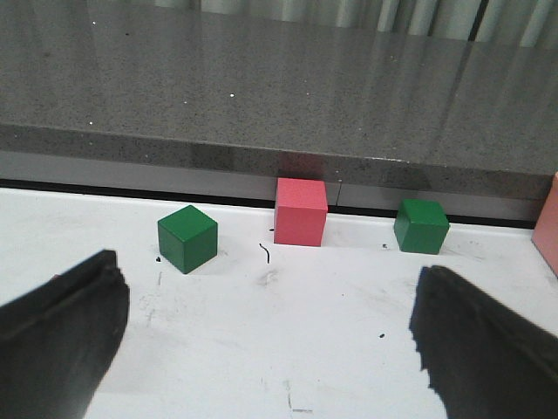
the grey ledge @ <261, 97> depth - 65.6 cm
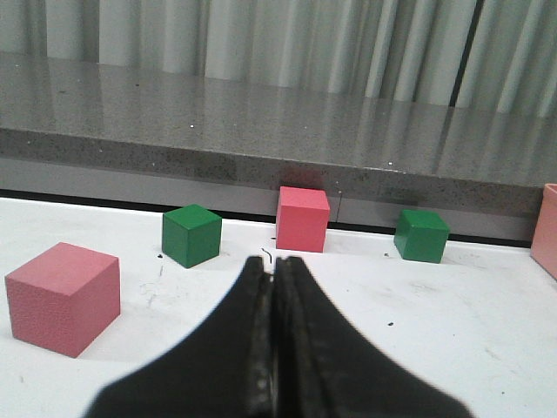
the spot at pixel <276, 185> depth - 57.5 cm
